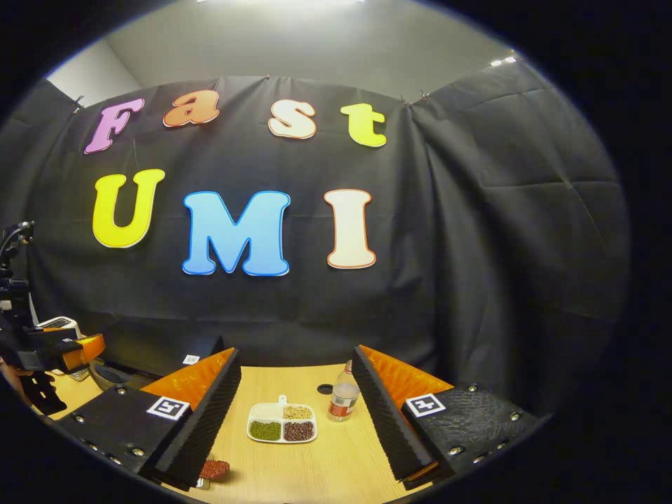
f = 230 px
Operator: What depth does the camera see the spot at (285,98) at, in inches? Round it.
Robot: 26 in.
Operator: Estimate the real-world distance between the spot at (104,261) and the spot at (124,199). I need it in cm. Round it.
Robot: 25 cm.
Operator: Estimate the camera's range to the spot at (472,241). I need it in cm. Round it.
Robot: 66 cm.
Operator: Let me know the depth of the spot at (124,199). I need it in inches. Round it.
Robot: 18 in.
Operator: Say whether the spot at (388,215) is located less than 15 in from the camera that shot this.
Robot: No.
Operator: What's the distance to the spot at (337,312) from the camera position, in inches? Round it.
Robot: 27 in.
